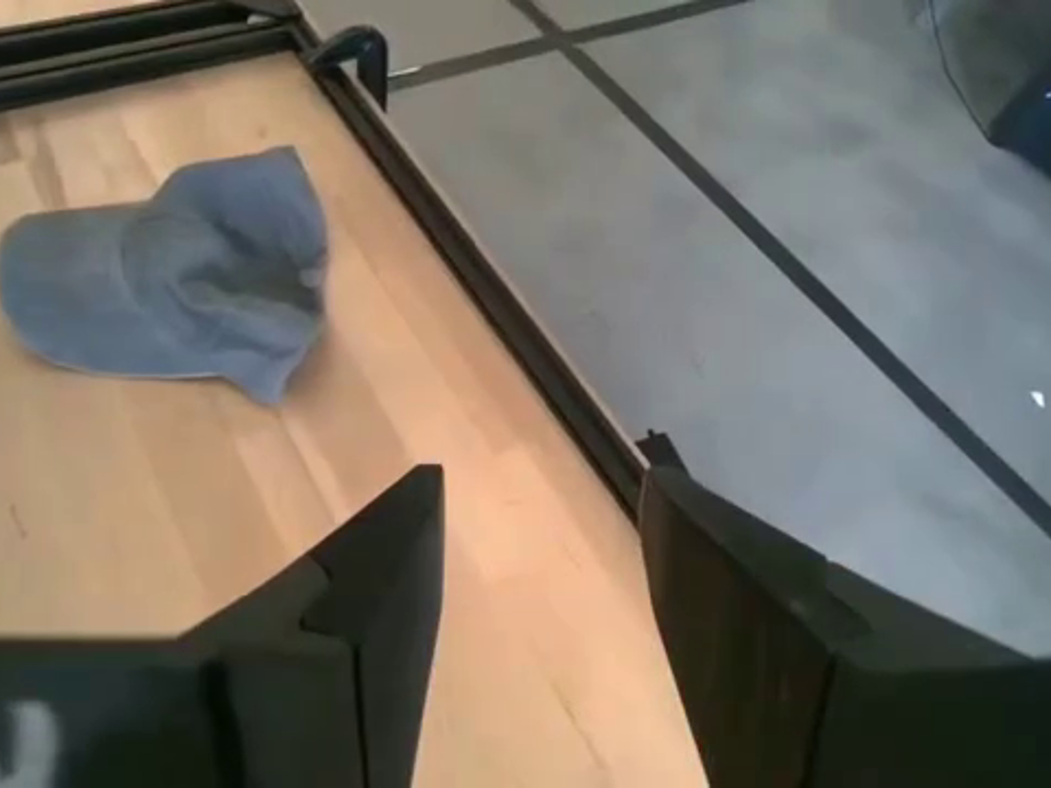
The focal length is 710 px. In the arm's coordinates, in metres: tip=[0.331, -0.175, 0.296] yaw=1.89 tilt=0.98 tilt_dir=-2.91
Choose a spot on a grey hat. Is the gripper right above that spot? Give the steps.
Grey hat: at (160, 287)
Where the gripper would land: (412, 777)
Error right in the picture ≈ -0.169 m
Error up in the picture ≈ 0.245 m
Picture right, in the arm's axes = (cos(yaw), sin(yaw)) = (cos(1.89), sin(1.89)) = (-0.314, 0.949)
Picture up, in the arm's axes = (-sin(yaw), cos(yaw)) = (-0.949, -0.314)
Move = error right × picture right + error up × picture up = -0.169 × (-0.314, 0.949) + 0.245 × (-0.949, -0.314) = (-0.179, -0.237) m
Goal = tip + move = (0.331, -0.175) + (-0.179, -0.237) = (0.152, -0.412) m
Length of the move = √((-0.179)² + (-0.237)²) = 0.297 m
Lined up (within 0.02 m)? 0.297 ≥ 0.02, so no
